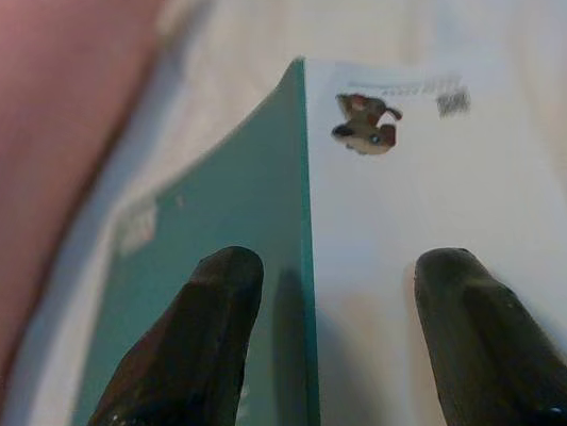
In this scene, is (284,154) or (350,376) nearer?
(350,376)

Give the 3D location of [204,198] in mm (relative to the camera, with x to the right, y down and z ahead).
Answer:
(-33, -6, 188)

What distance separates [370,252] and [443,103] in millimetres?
60

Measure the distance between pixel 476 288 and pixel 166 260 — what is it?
0.152 metres

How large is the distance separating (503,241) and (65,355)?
232 millimetres

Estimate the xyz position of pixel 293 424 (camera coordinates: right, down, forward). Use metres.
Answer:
(0.002, 0.049, 0.099)

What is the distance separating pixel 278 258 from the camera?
4.85 inches

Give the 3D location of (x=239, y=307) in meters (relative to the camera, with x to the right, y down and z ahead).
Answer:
(-0.008, 0.017, 0.077)

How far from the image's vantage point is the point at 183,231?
0.637ft

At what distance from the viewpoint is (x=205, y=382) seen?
6.2cm

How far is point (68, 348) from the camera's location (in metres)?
0.244

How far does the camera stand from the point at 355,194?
0.132 metres

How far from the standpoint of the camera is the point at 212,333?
68 mm

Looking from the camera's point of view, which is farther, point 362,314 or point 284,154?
point 284,154

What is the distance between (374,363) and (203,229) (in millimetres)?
97

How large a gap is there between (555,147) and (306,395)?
94mm

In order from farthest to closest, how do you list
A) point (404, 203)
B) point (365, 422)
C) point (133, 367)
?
point (404, 203)
point (365, 422)
point (133, 367)

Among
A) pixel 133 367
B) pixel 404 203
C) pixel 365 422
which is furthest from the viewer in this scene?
pixel 404 203

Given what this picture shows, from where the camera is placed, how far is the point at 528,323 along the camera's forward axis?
0.219 ft

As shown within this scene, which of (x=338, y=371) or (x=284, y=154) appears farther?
(x=284, y=154)

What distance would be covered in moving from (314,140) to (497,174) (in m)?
0.057

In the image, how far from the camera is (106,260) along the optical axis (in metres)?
0.253

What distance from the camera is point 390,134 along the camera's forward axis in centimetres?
14.3
